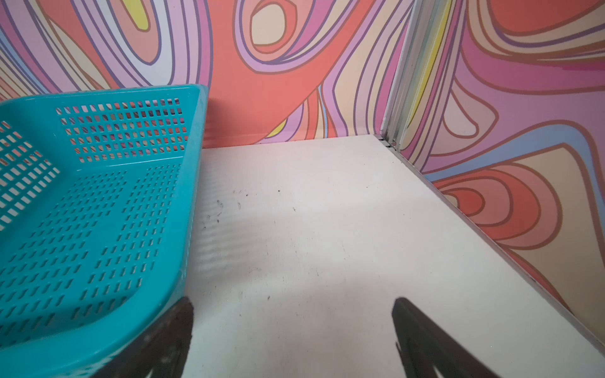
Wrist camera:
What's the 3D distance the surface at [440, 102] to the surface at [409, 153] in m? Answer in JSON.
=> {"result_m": 0.116}
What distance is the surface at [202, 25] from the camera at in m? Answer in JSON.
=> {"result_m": 0.336}
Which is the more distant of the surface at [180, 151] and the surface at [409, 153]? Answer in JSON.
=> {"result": "surface at [409, 153]"}
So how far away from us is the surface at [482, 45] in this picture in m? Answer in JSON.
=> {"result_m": 0.281}
